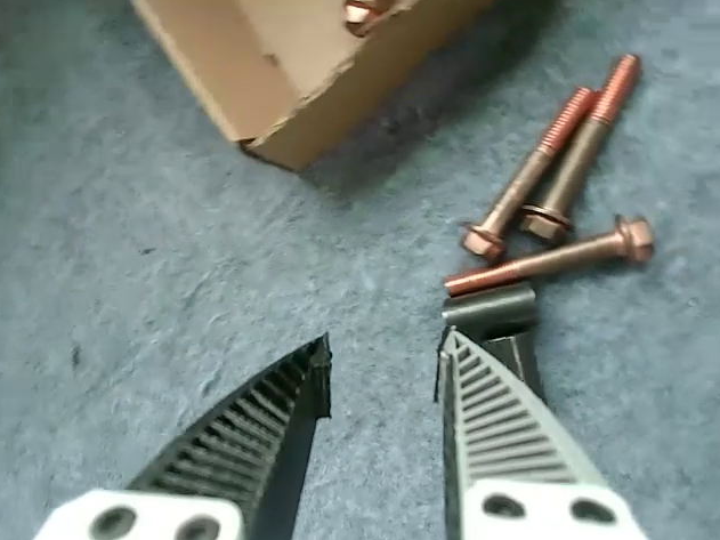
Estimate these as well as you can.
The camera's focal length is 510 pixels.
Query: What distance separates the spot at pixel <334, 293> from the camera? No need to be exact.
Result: About 0.23 meters
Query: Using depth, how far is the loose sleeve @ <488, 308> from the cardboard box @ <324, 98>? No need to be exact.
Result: About 0.10 meters
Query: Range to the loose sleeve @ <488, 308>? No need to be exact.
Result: About 0.19 meters
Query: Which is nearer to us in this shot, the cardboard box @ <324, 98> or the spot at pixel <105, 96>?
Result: The cardboard box @ <324, 98>
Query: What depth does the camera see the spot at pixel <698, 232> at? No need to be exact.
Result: About 0.18 meters
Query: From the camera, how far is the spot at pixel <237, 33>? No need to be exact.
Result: About 0.23 meters
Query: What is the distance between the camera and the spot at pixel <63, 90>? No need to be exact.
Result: About 0.28 meters
